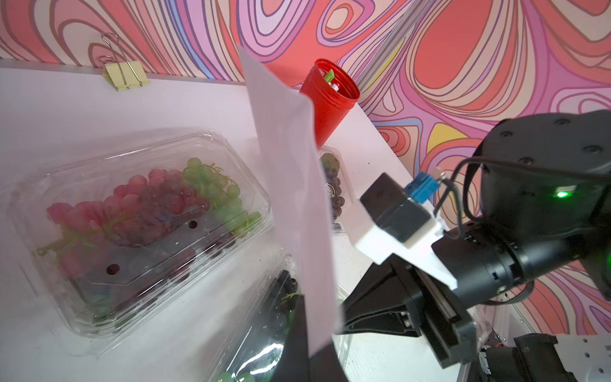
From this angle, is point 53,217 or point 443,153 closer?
point 53,217

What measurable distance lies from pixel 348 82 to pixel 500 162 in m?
0.365

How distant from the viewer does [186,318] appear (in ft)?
0.789

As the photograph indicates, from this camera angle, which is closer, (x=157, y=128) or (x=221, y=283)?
(x=221, y=283)

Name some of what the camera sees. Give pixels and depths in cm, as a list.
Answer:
- yellow binder clip (126, 76): 34.2 cm

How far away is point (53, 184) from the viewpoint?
23.7 cm

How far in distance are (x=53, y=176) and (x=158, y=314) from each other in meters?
0.189

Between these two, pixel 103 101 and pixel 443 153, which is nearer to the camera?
pixel 103 101

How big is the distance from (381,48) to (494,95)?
0.368 meters

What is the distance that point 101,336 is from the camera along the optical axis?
19.7 cm

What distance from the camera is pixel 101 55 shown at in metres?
0.351

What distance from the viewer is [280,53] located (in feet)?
1.767

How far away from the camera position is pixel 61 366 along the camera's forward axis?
18.3 cm

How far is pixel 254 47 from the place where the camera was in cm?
49.1

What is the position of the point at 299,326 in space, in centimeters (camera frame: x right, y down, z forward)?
(-0.2, 4.5, 7.4)

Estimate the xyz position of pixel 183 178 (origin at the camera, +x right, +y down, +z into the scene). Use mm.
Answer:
(-162, -11, 279)

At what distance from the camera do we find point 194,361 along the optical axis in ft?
0.745

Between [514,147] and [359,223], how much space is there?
0.392 ft
